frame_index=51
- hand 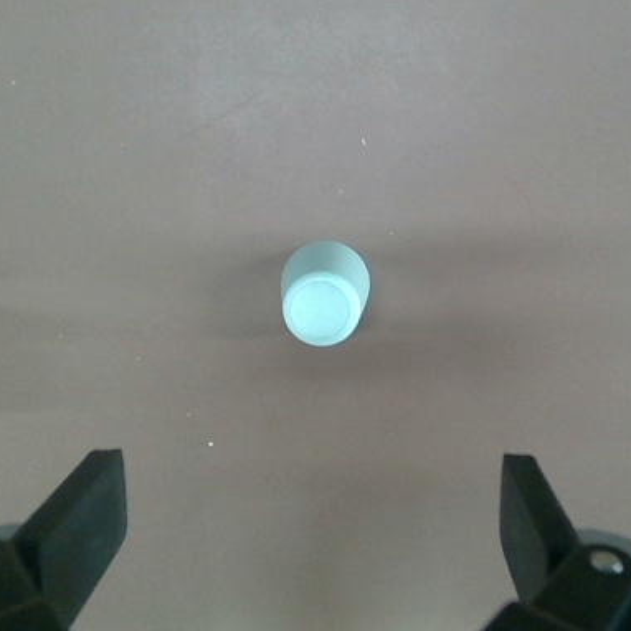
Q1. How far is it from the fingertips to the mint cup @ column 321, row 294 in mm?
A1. 298 mm.

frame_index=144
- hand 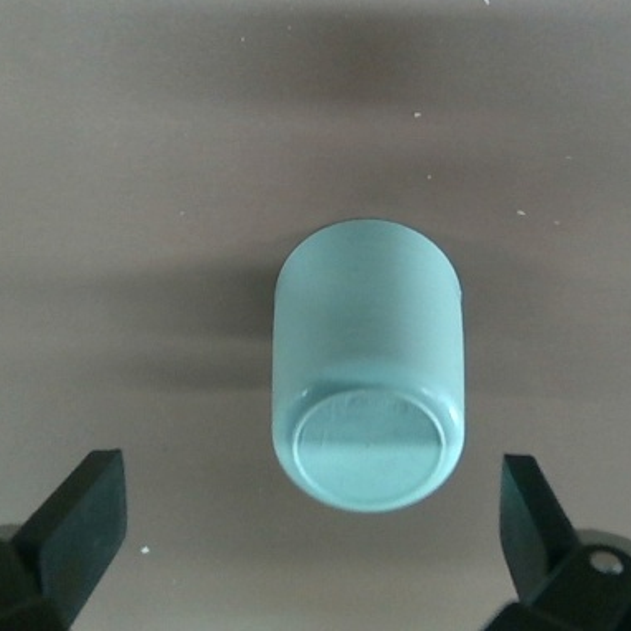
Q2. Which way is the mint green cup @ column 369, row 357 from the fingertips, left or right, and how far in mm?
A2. Right: 13 mm.

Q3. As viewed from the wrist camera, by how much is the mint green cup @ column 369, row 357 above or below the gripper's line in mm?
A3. Up: 25 mm.

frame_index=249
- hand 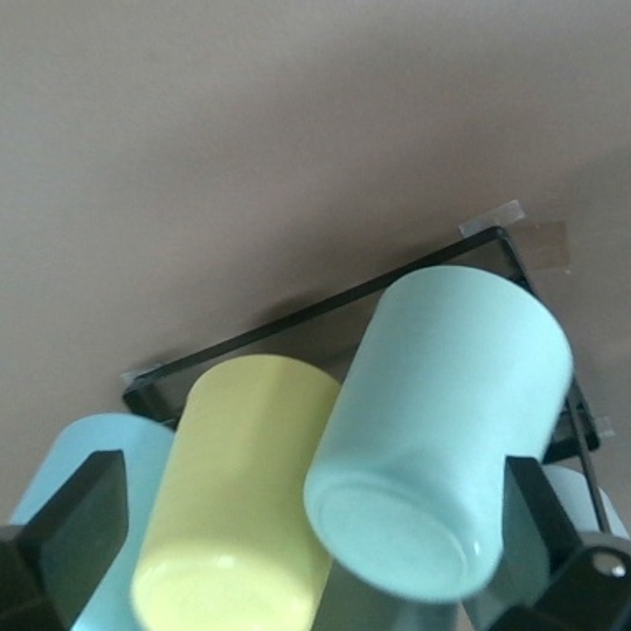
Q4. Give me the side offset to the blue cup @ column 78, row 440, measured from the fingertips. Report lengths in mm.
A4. Left: 101 mm.

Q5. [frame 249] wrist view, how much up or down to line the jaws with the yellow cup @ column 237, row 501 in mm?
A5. Down: 22 mm.

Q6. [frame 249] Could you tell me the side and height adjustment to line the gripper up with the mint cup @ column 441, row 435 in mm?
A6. Right: 33 mm and up: 4 mm.

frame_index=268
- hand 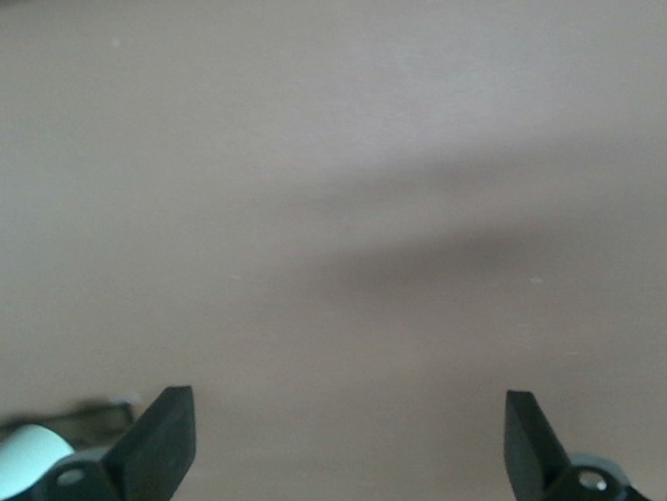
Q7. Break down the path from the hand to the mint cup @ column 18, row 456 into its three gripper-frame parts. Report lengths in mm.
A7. Left: 296 mm, down: 176 mm and forward: 256 mm.

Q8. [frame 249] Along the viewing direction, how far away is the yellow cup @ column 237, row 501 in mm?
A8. 189 mm.

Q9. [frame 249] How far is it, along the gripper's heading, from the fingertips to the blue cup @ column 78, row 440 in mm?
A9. 85 mm.

